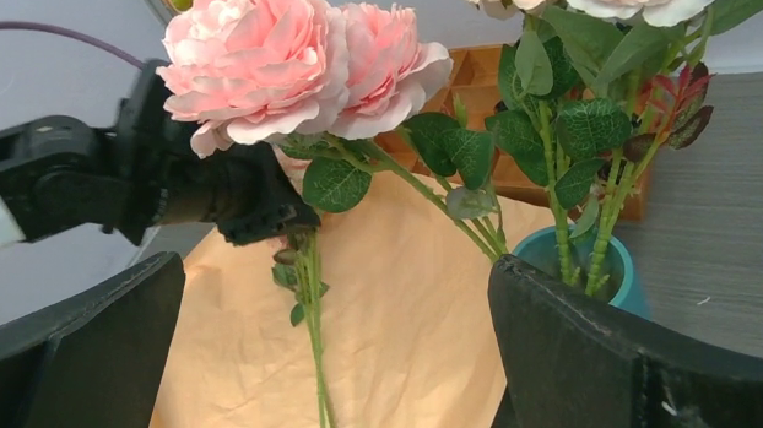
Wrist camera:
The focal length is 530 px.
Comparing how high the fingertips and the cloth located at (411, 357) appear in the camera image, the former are higher.
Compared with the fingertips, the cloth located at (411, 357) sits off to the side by 7 cm right.
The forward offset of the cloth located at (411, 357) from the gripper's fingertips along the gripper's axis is 14 cm.
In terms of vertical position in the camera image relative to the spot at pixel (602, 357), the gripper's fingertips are further up.
